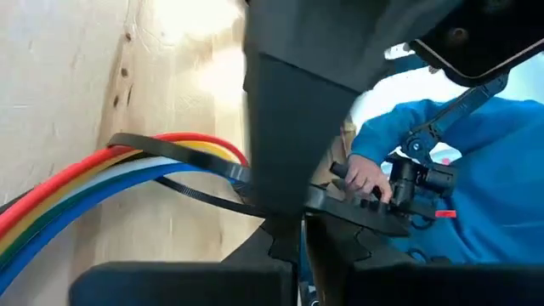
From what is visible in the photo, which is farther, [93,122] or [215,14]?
[215,14]

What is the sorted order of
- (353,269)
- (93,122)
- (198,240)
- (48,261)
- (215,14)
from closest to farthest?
(353,269) → (48,261) → (93,122) → (198,240) → (215,14)

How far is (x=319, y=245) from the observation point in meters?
0.078

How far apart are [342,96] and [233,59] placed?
0.258 meters

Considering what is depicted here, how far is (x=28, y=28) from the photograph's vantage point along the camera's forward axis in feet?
0.367

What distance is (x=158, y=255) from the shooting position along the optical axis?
140 mm

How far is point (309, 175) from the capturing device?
0.068 metres

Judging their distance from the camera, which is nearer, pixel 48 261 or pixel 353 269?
pixel 353 269

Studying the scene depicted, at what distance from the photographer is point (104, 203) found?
0.121 m

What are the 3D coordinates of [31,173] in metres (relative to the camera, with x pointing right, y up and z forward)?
(-0.088, -0.007, 0.099)

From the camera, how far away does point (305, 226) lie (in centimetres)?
8.9

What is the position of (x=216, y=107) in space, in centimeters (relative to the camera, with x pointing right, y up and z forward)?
(-4.9, 4.1, 23.6)

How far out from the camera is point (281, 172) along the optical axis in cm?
6.7

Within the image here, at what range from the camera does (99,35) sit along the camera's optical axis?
0.144 meters

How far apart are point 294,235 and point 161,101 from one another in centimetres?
14.1

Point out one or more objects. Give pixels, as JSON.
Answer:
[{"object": "thin black ziptie", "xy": [200, 197]}]

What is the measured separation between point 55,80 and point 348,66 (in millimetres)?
123

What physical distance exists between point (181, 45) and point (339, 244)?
202mm
